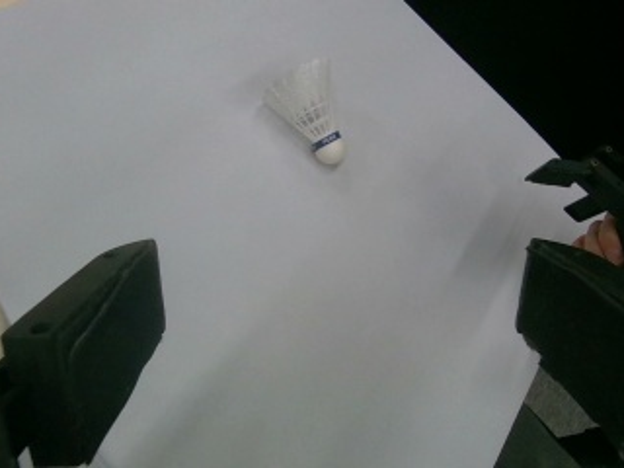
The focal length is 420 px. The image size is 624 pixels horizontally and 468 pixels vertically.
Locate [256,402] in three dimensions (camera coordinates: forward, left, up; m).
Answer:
(0.272, 0.036, -0.109)

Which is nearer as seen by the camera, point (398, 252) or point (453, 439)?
point (453, 439)

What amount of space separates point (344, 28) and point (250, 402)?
1.212 feet

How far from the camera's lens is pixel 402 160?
400mm

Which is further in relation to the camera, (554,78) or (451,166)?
(554,78)

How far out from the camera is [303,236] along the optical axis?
330 millimetres

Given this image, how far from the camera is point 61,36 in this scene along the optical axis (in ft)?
1.02

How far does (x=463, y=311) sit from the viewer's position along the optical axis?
364 mm

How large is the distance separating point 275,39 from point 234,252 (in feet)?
0.71

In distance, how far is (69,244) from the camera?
0.26 m

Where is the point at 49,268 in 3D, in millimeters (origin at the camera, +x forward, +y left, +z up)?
(253, 161, -21)

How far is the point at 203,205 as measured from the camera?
30.8 cm

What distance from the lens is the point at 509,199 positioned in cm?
43.8

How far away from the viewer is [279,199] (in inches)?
13.18

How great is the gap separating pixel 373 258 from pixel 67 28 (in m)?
0.30

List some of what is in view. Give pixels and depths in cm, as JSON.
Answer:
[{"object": "white shuttlecock", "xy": [311, 110], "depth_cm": 33.5}]

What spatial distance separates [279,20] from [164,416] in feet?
1.17

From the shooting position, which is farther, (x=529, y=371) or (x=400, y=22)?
(x=400, y=22)
